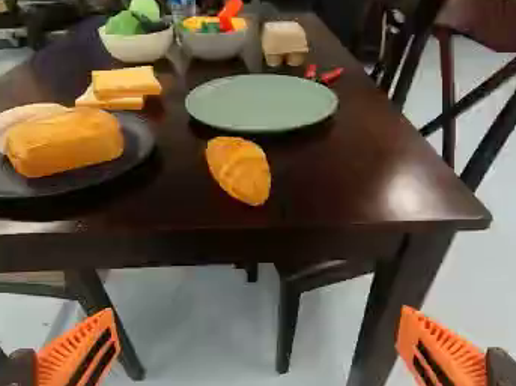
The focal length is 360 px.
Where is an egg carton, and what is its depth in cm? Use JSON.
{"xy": [285, 39], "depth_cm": 77.7}
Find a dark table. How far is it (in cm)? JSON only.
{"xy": [167, 230], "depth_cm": 38.1}
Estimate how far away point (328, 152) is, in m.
0.505
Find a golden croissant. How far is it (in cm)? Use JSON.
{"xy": [238, 168], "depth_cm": 40.5}
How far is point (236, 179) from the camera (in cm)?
40.3
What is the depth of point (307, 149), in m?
0.511
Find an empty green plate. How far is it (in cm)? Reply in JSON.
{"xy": [264, 101], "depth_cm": 64.5}
